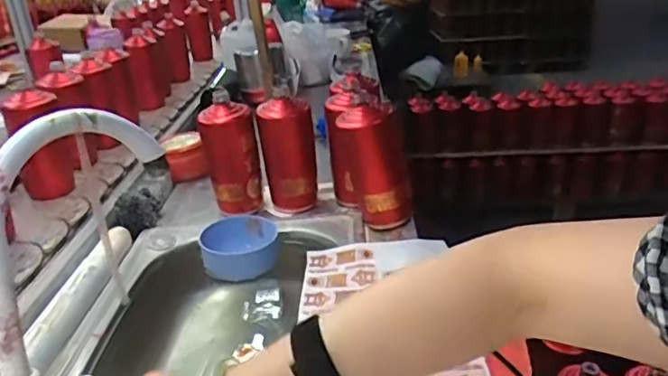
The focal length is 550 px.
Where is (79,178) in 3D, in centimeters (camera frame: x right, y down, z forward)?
(-45.7, -1.7, 99.6)

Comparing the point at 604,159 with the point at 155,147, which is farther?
the point at 604,159

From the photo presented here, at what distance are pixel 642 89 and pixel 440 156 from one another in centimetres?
91.9

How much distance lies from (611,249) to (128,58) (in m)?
1.239

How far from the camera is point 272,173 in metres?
0.882

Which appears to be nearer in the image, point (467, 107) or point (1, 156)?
point (1, 156)

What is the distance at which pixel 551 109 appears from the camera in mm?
1991

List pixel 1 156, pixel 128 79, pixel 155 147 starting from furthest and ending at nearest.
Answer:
pixel 128 79 → pixel 155 147 → pixel 1 156

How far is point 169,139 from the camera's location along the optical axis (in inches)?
43.53

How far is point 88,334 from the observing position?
2.133 ft

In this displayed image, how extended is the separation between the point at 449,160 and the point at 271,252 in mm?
1515

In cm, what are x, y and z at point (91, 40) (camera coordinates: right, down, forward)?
(-67.5, -41.1, 154.3)

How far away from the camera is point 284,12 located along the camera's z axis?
194.5cm

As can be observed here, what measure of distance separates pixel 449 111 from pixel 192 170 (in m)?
1.395

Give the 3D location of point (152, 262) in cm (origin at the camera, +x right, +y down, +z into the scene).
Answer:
(-27.0, 11.1, 82.2)

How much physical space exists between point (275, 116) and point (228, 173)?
0.392 ft

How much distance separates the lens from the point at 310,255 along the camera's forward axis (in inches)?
30.00

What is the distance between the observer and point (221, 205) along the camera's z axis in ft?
2.927

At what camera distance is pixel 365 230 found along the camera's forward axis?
811 mm

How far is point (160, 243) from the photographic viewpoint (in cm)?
84.1

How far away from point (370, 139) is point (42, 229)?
1.725ft

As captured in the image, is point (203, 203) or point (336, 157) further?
point (203, 203)

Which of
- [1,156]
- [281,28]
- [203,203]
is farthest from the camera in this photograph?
[281,28]
